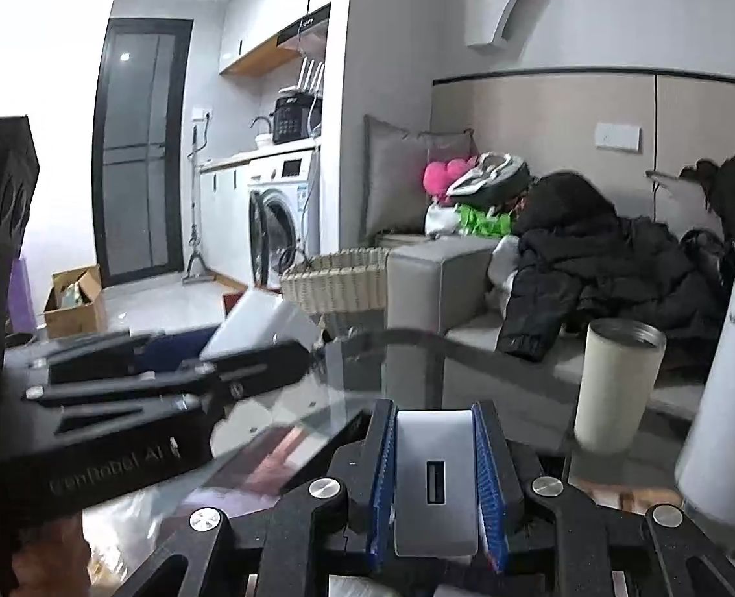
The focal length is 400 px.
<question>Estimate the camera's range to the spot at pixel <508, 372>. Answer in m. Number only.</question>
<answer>0.55</answer>
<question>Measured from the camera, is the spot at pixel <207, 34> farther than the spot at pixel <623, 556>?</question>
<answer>yes</answer>
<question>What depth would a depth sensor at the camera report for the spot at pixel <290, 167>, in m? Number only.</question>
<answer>1.64</answer>
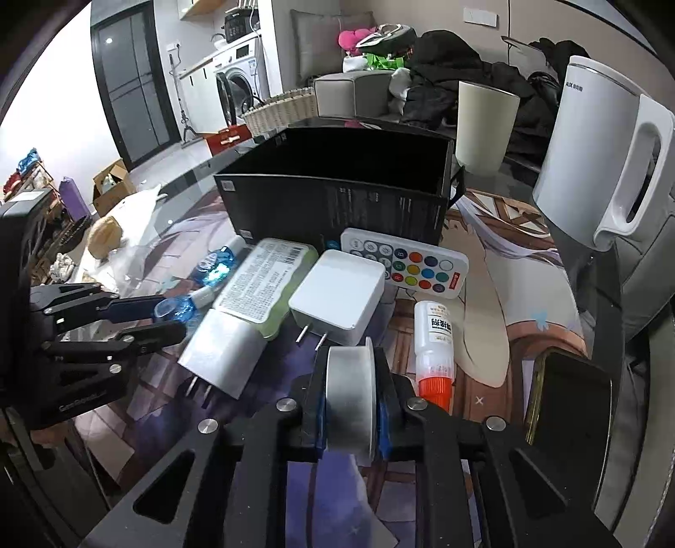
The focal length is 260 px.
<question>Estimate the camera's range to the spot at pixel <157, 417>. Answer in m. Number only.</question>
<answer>0.12</answer>
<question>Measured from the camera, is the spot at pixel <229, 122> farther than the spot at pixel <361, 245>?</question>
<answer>yes</answer>
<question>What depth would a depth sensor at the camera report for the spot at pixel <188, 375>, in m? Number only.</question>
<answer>0.14</answer>
